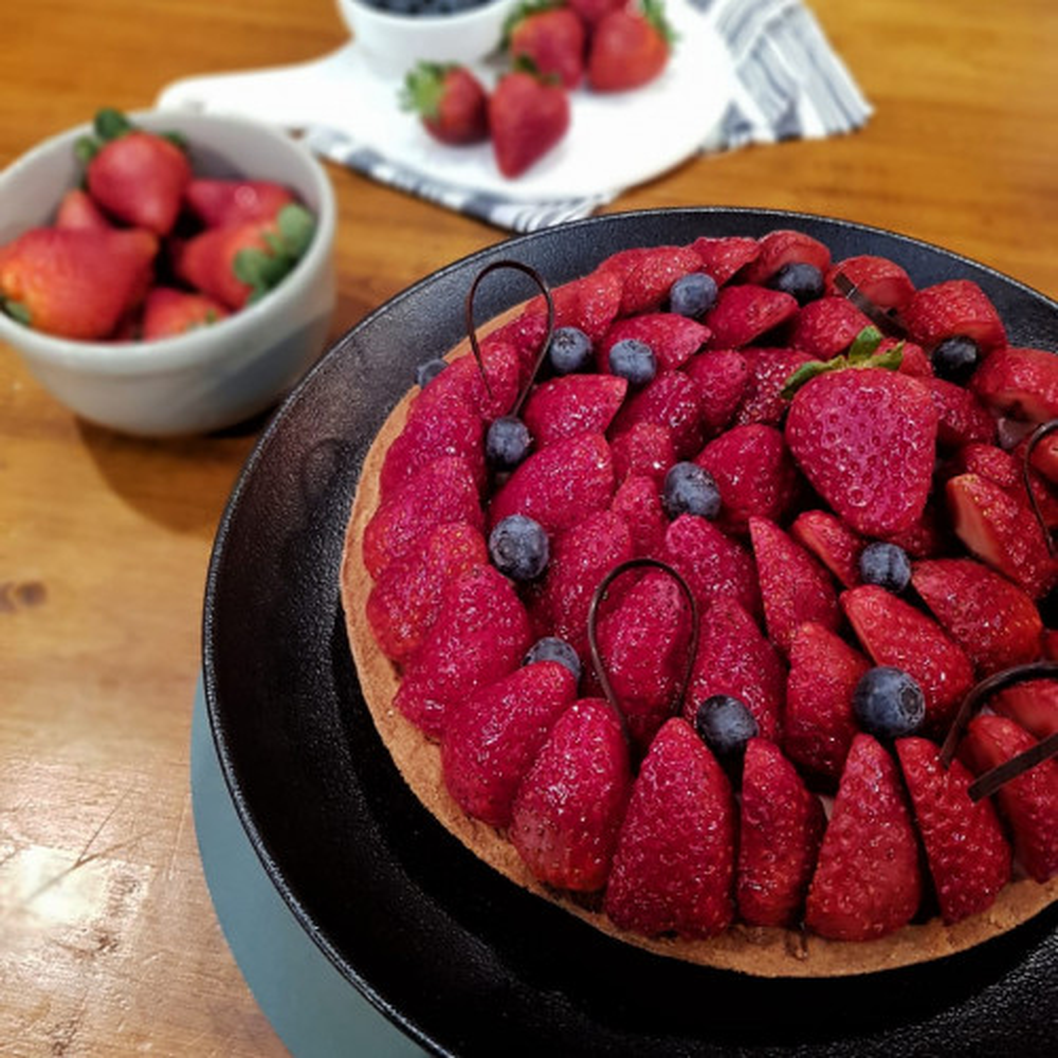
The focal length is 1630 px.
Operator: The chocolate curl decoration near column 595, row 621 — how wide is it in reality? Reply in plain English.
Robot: Side to side, the width of the chocolate curl decoration near column 595, row 621 is about 2.1 cm.
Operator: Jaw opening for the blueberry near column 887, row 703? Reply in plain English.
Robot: The real width of the blueberry near column 887, row 703 is roughly 1.4 cm.
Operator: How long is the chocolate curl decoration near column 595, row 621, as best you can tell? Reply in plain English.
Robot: The overall length of the chocolate curl decoration near column 595, row 621 works out to 3.5 cm.
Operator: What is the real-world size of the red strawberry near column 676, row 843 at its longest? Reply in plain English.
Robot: The longest measurement of the red strawberry near column 676, row 843 is around 4.0 cm.
